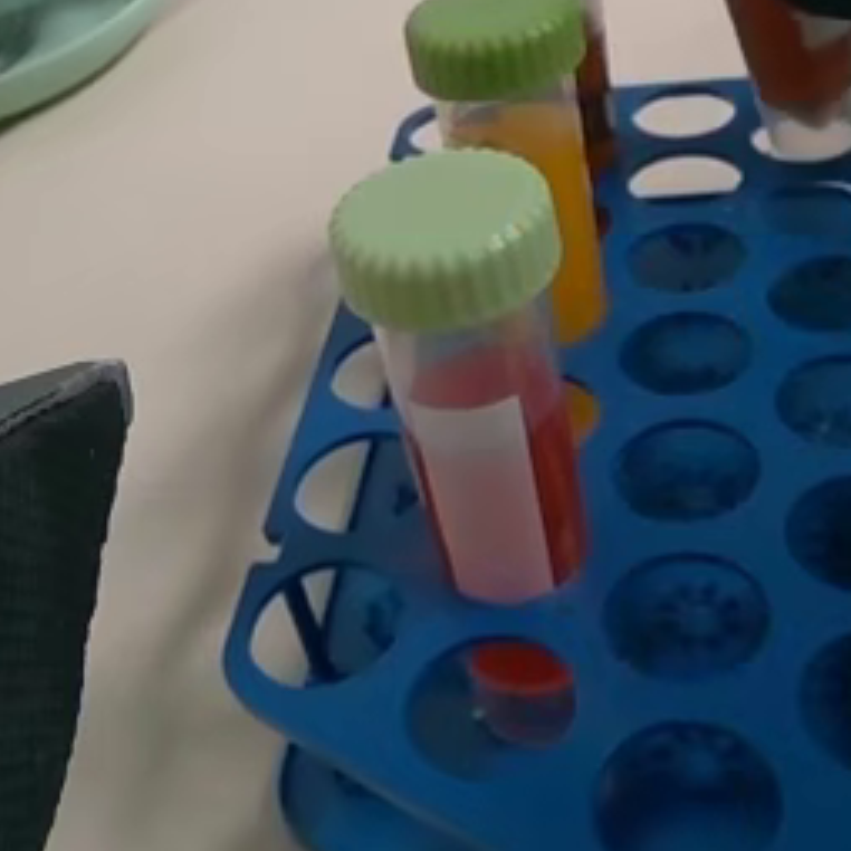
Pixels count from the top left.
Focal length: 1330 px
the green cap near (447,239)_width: 1.3 in
